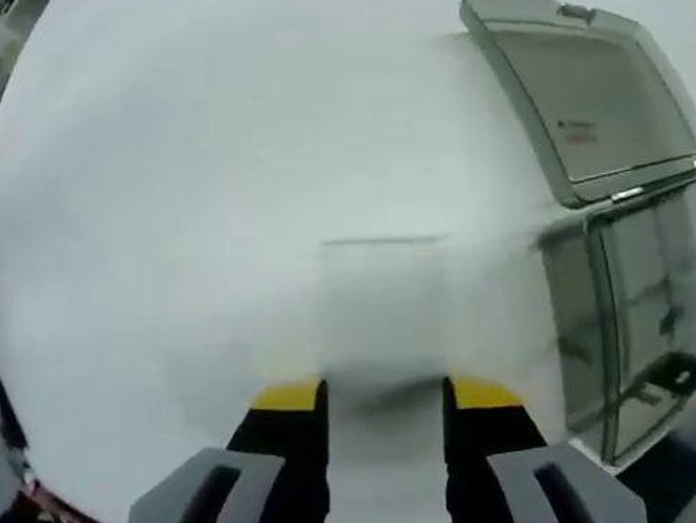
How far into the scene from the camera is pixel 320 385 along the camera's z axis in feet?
0.351

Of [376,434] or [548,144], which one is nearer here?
[548,144]

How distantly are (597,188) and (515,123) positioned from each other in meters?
0.057

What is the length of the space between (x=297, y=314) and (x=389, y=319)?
0.040m

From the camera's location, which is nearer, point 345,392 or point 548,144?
point 548,144

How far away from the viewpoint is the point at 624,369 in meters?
0.116

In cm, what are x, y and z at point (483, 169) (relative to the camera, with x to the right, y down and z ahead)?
(6.1, -4.2, 12.6)

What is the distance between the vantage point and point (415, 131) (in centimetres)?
12.9

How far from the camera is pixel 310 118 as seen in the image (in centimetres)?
13.3

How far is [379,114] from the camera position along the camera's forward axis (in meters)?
0.130

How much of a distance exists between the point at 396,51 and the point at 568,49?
104 mm

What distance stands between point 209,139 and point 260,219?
0.054 meters

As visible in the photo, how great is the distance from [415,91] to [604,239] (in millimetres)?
107

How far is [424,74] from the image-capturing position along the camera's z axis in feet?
0.423

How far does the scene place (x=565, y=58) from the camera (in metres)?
0.108

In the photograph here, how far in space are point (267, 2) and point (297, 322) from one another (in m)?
0.192

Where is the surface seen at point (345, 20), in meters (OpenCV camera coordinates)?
(-0.006, -0.134, 0.133)

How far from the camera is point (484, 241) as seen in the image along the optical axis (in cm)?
12.6

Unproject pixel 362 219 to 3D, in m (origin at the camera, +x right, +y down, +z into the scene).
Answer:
(0.006, -0.018, 0.130)

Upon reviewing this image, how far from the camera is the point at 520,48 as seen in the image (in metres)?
0.107

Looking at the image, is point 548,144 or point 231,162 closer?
point 548,144
